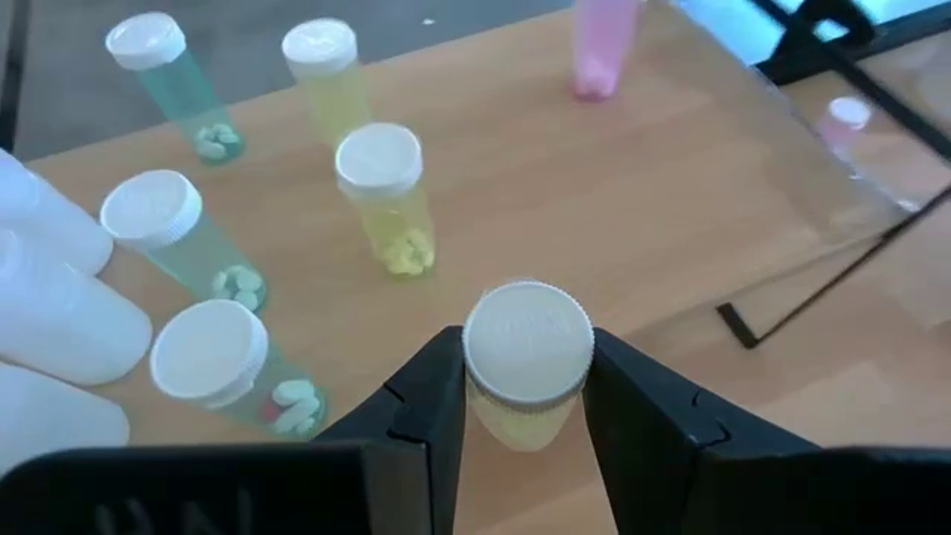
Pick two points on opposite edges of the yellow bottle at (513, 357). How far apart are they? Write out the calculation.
Actual size ~ 2.6 cm
Edges: (463, 332), (579, 391)
Apparent size = sqrt((579 - 463)**2 + (391 - 332)**2) = 130 px
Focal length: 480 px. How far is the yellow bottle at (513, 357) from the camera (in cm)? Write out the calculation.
Distance = focal length * actual size / apparent size = 480 * 2.6 / 130 = 9.6 cm
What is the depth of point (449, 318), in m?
0.187
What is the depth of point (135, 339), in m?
0.180
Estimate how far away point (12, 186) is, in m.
0.167
